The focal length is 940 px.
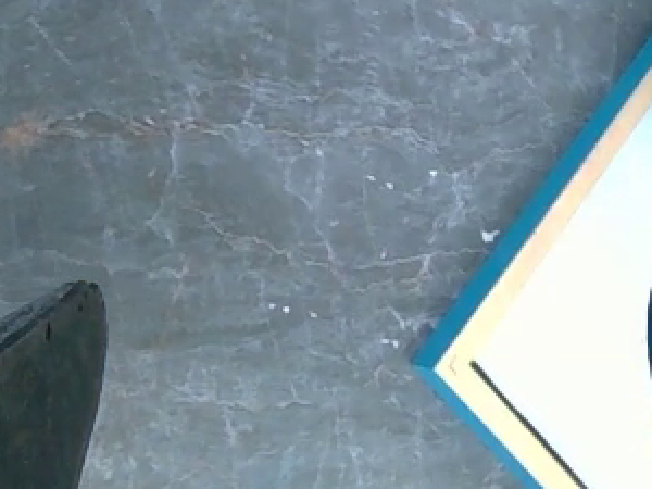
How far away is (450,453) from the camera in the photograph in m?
0.47

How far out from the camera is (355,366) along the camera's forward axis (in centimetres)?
43.9

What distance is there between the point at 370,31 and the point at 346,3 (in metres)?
0.02

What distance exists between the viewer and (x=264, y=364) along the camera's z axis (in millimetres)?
417

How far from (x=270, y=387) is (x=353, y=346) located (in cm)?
4.4

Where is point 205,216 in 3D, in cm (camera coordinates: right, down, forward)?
(-5.0, -1.2, 40.0)

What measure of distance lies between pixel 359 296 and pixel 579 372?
5.66 inches

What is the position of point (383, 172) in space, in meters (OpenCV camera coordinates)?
(0.028, -0.034, 0.442)

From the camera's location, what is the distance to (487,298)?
17.93 inches

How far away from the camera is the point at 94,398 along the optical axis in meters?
0.15

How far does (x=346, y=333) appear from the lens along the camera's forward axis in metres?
0.44

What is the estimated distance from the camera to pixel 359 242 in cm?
43.7

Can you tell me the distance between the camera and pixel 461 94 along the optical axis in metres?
0.46

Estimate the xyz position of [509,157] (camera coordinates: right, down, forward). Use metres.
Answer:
(0.095, -0.045, 0.479)

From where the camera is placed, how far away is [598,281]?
1.669ft

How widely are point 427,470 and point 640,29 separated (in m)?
0.27
